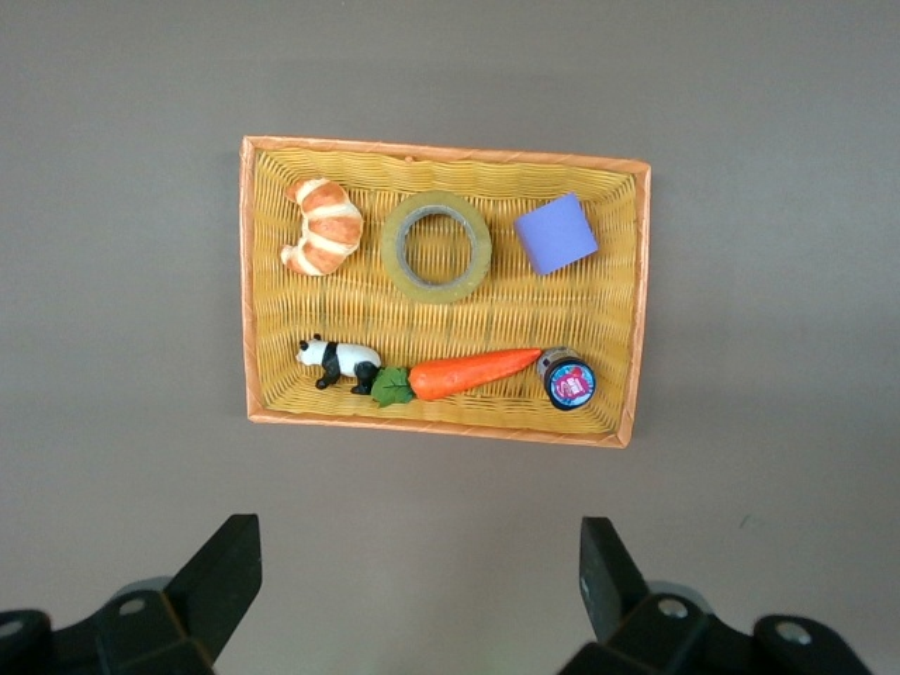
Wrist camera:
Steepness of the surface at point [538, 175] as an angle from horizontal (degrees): 63°
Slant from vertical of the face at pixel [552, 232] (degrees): 84°
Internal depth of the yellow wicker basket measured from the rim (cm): 6.0 cm
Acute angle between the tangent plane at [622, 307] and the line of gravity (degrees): 23°
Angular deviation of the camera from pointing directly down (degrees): 8°
